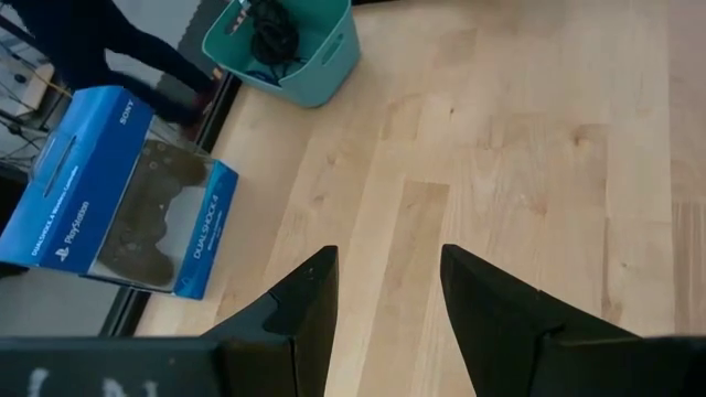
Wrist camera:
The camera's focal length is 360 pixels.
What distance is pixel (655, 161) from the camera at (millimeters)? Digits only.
314
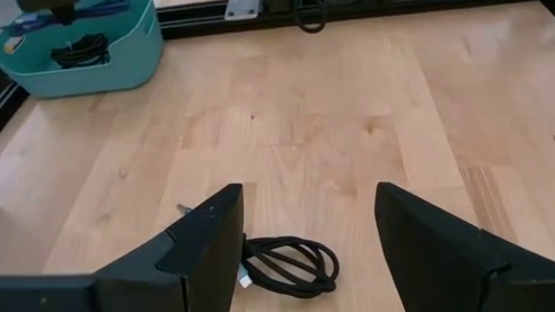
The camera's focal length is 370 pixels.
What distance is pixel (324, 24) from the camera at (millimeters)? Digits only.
511
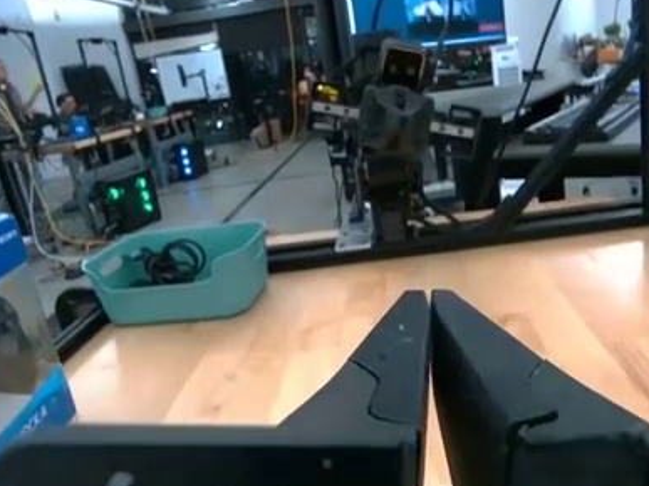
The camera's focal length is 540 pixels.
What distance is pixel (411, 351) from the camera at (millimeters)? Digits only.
78
